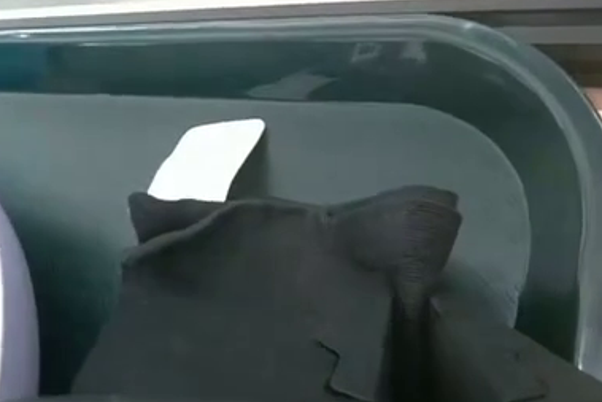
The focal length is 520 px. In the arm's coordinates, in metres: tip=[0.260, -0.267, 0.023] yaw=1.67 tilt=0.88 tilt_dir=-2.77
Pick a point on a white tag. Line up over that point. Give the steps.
White tag: pixel (208, 156)
Going straight down, the gripper lands at: (432, 331)
Error right in the image ≈ -0.077 m
Error up in the image ≈ 0.069 m
Image right, in the arm's axes = (cos(yaw), sin(yaw)) = (cos(1.67), sin(1.67)) = (-0.099, 0.995)
Image up, in the arm's axes = (-sin(yaw), cos(yaw)) = (-0.995, -0.099)
Move = error right × image right + error up × image up = -0.077 × (-0.099, 0.995) + 0.069 × (-0.995, -0.099) = (-0.061, -0.083) m
Goal = tip + move = (0.260, -0.267) + (-0.061, -0.083) = (0.199, -0.350) m
Distance to move = √((-0.061)² + (-0.083)²) = 0.103 m
Lined up to begin with (within 0.02 m)? 0.103 ≥ 0.02, so no
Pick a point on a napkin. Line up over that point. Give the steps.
Napkin: pixel (254, 297)
Going straight down, the gripper lands at: (432, 331)
Error right in the image ≈ -0.037 m
Error up in the image ≈ 0.004 m
Image right, in the arm's axes = (cos(yaw), sin(yaw)) = (cos(1.67), sin(1.67)) = (-0.099, 0.995)
Image up, in the arm's axes = (-sin(yaw), cos(yaw)) = (-0.995, -0.099)
Move = error right × image right + error up × image up = -0.037 × (-0.099, 0.995) + 0.004 × (-0.995, -0.099) = (0.000, -0.037) m
Goal = tip + move = (0.260, -0.267) + (0.000, -0.037) = (0.260, -0.304) m
Distance to move = √(0.000² + (-0.037)²) = 0.037 m
Lined up to begin with (within 0.02 m)? 0.037 ≥ 0.02, so no
